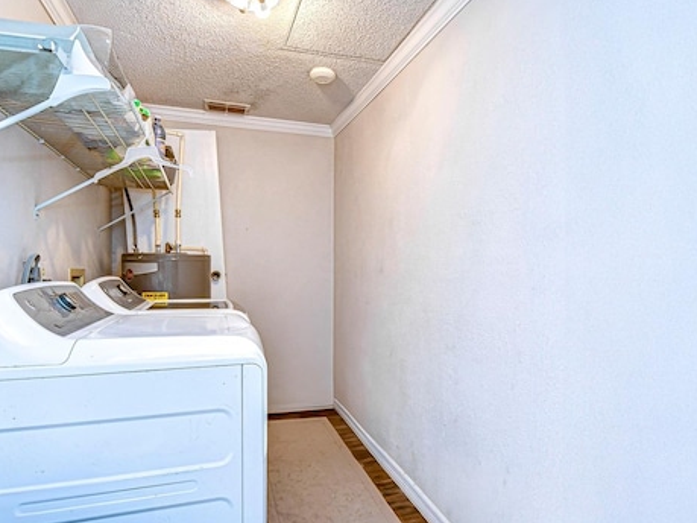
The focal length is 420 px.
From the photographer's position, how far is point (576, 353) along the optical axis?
1230 millimetres

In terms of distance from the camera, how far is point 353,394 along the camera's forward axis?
3223 millimetres

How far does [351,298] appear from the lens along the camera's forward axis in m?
3.24

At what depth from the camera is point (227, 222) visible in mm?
3438

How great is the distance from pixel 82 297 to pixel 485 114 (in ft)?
5.59

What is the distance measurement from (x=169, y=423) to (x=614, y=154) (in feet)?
4.59

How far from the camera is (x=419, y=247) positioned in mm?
2158

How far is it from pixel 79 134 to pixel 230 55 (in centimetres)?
102

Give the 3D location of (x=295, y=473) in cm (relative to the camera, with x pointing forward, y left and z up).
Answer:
(256, 31, -124)

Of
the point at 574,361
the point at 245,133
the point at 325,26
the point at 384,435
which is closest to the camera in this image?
the point at 574,361

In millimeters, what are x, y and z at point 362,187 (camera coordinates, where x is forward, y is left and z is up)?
(2992, -101, 528)

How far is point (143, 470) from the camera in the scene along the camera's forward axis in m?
1.17

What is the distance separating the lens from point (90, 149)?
1888 millimetres

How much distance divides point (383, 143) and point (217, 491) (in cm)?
204

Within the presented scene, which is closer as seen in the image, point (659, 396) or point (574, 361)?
point (659, 396)

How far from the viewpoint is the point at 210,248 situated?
3.20 metres

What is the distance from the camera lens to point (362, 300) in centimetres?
301

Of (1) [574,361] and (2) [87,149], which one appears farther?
(2) [87,149]

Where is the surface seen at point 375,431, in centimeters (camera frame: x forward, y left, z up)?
(278, -18, -108)

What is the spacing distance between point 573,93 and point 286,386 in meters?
3.08

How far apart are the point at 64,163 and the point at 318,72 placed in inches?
56.4

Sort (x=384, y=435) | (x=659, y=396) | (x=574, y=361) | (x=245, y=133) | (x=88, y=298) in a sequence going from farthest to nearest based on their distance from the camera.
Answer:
(x=245, y=133) > (x=384, y=435) > (x=88, y=298) > (x=574, y=361) > (x=659, y=396)

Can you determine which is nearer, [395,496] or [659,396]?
[659,396]
